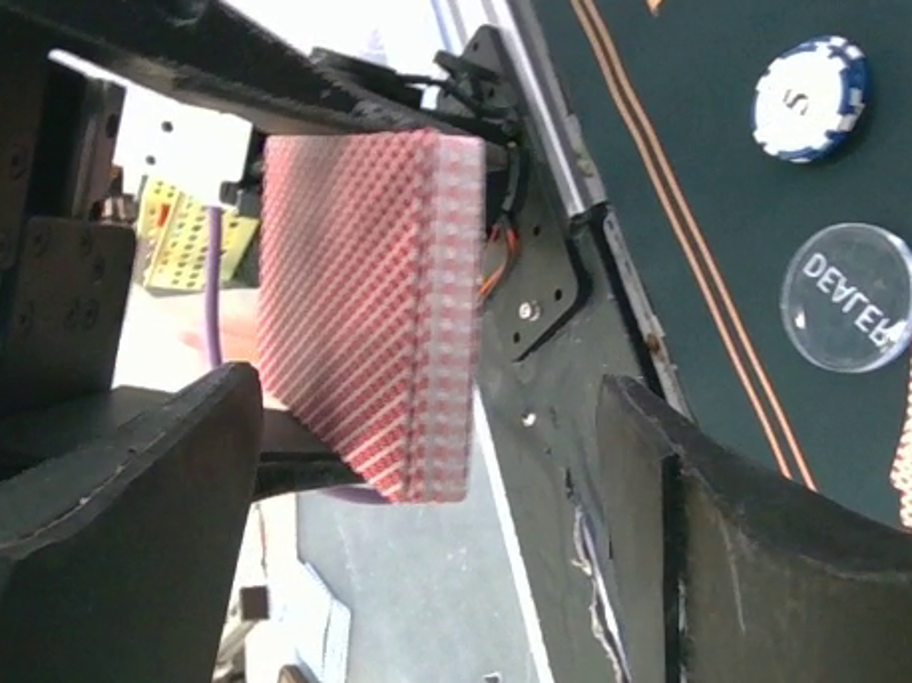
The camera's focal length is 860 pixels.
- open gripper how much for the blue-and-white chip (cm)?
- 3.8 centimeters
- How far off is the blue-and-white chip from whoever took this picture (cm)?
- 29.5 centimeters
